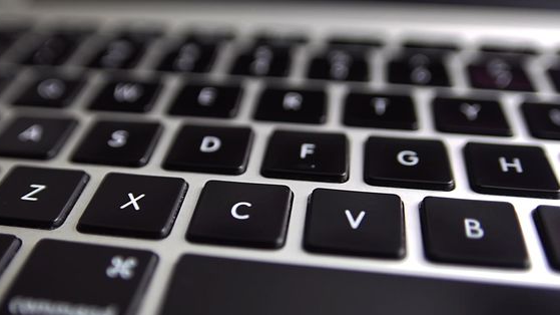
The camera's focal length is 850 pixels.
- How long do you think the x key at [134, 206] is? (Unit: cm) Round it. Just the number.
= 2
